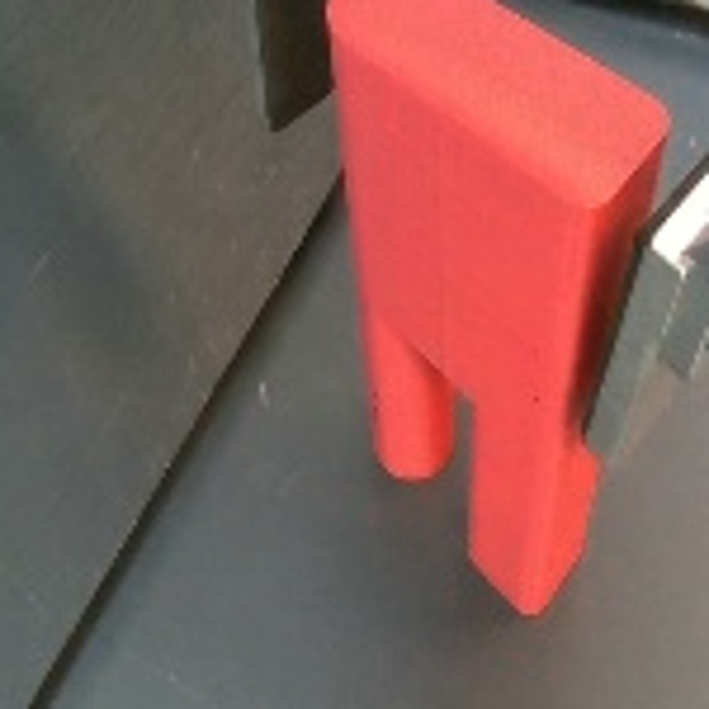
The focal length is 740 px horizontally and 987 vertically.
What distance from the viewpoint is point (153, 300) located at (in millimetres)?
207

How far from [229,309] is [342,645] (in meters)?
0.08

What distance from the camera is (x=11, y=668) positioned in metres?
0.17

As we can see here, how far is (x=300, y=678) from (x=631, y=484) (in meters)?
0.10

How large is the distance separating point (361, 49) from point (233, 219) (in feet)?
0.35

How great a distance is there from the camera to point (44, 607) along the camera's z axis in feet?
0.58

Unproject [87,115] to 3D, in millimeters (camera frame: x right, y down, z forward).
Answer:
(-72, -48, 204)

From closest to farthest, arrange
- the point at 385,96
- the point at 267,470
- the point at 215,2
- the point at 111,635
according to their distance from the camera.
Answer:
the point at 385,96 → the point at 111,635 → the point at 267,470 → the point at 215,2

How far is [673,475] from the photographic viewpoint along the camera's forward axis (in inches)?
7.69

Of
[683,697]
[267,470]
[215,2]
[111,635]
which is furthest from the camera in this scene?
[215,2]

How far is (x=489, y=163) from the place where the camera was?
115 millimetres

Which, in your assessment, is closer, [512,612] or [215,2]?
[512,612]

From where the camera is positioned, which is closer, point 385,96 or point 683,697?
point 385,96

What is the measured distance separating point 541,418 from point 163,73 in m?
0.14

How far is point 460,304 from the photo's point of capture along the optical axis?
139mm

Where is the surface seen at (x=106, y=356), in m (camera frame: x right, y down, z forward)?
(-0.065, 0.001, 0.197)

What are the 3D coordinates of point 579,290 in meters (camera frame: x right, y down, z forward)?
(0.035, -0.007, 0.114)

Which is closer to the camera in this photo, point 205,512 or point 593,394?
point 593,394

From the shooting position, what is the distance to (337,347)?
229 millimetres

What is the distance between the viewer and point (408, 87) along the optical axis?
0.12 meters

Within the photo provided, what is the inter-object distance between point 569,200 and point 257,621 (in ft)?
0.39

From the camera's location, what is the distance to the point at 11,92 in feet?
0.63

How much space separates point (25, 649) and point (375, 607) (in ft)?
0.27
